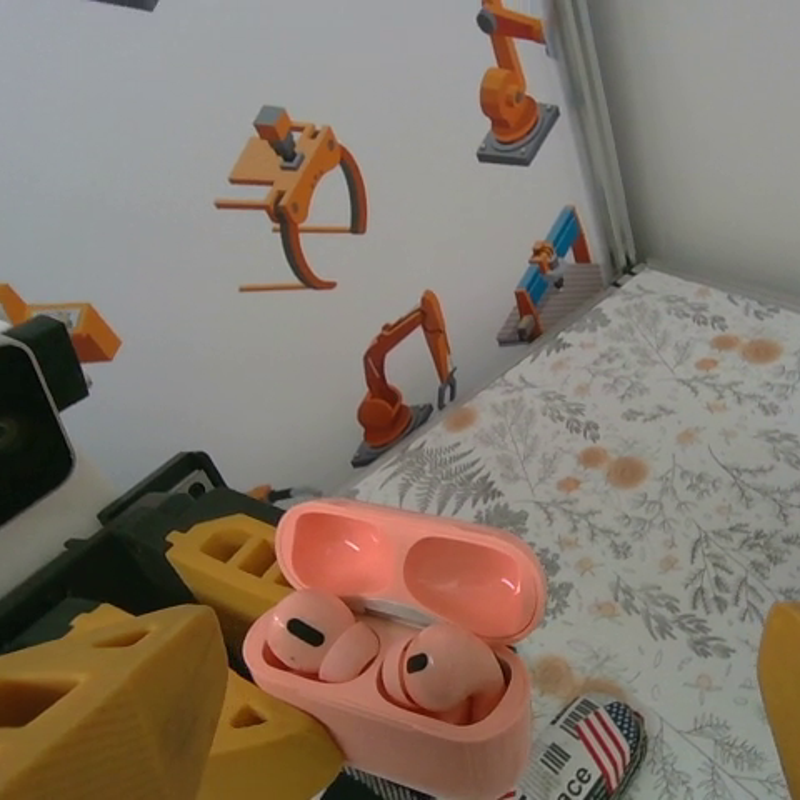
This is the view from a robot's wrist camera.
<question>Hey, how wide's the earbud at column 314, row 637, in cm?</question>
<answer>2.0 cm</answer>
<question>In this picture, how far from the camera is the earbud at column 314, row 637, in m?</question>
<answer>0.124 m</answer>
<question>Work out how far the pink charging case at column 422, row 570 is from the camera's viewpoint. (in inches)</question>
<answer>5.1 in</answer>
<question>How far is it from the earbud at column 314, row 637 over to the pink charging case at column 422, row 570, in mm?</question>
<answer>24 mm</answer>
